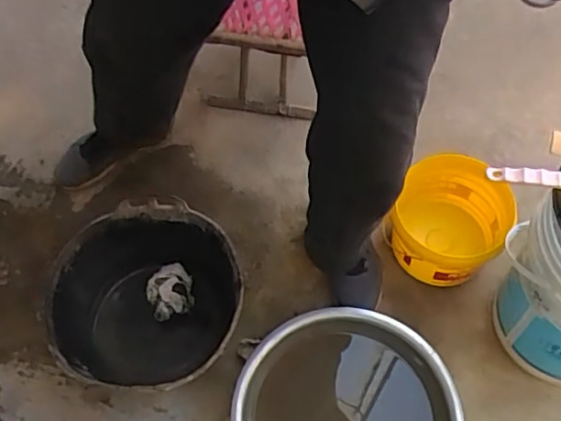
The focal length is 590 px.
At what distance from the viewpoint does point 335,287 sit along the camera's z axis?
1.143 meters

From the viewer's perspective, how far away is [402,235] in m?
1.201

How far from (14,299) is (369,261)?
2.537 ft

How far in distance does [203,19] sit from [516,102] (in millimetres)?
978

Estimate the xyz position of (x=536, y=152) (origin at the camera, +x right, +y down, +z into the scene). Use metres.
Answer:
(0.614, -0.138, 1.418)

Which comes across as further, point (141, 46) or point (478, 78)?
point (478, 78)

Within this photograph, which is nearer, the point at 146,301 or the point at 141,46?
the point at 141,46

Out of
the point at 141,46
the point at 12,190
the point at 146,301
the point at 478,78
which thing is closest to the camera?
the point at 141,46

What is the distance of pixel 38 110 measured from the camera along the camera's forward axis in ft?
4.913

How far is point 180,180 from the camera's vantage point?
1398 mm

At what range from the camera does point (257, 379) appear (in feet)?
3.455

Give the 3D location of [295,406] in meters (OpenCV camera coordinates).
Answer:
(0.055, 0.727, 2.164)

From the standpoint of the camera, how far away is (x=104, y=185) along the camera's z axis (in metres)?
1.373

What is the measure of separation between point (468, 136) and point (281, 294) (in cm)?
62.4

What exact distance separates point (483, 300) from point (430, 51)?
683 millimetres

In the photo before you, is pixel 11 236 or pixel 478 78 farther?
pixel 478 78

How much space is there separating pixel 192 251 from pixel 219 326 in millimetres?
167

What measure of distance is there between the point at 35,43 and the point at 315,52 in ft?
3.554

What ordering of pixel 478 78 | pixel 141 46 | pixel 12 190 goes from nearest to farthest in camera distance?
pixel 141 46, pixel 12 190, pixel 478 78

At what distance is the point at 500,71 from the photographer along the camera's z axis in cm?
155.5

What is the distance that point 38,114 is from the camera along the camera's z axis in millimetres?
1487

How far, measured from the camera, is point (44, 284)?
1285 millimetres

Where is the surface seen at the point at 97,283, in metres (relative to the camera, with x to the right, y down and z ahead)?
(-0.374, 0.150, 1.187)
